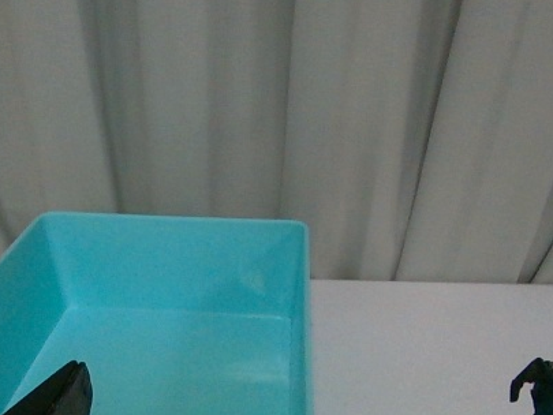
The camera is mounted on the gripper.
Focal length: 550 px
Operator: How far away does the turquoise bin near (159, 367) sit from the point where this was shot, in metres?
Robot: 0.448 meters
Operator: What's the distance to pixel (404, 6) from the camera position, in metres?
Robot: 0.449 meters
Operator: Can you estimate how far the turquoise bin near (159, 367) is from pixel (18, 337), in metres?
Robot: 0.115 meters
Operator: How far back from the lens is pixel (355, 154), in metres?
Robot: 0.513 meters
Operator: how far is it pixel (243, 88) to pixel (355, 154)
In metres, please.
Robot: 0.120 meters
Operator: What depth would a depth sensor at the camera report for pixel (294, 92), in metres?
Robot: 0.476 meters
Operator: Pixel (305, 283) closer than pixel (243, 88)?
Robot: Yes
